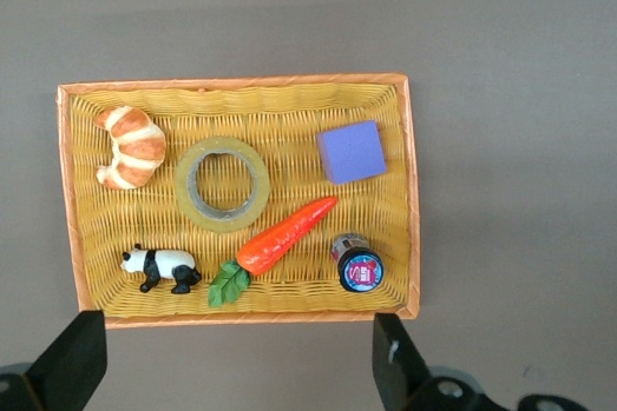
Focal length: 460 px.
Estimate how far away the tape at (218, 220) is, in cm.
53.7
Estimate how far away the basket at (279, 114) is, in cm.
52.2
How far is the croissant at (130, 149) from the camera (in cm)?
54.0
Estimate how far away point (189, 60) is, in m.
0.570
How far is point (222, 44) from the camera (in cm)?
56.9
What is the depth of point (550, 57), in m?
0.573
